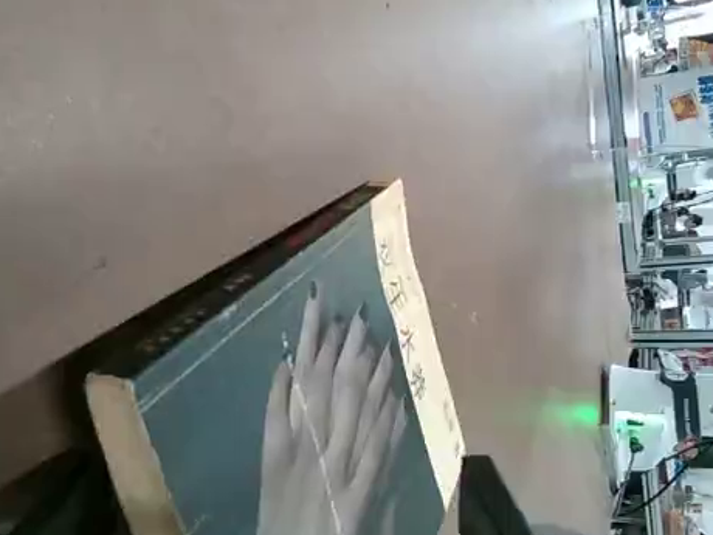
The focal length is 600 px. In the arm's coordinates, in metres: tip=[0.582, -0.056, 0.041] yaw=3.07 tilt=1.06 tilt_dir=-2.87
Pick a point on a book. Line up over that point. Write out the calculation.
Book: at (304, 430)
Where the gripper would land: (254, 460)
Gap right in the image ≈ 0.030 m
Gap up in the image ≈ 0.005 m
Image right, in the arm's axes = (cos(yaw), sin(yaw)) = (cos(3.07), sin(3.07)) = (-0.997, 0.072)
Image up, in the arm's axes = (-sin(yaw), cos(yaw)) = (-0.072, -0.997)
Move = gap right · image right + gap up · image up = 0.030 · (-0.997, 0.072) + 0.005 · (-0.072, -0.997) = (-0.030, -0.003) m
Goal = tip + move = (0.582, -0.056) + (-0.030, -0.003) = (0.552, -0.059) m
Distance to move = √((-0.030)² + (-0.003)²) = 0.030 m
Lined up to begin with (within 0.02 m)? 0.030 ≥ 0.02, so no
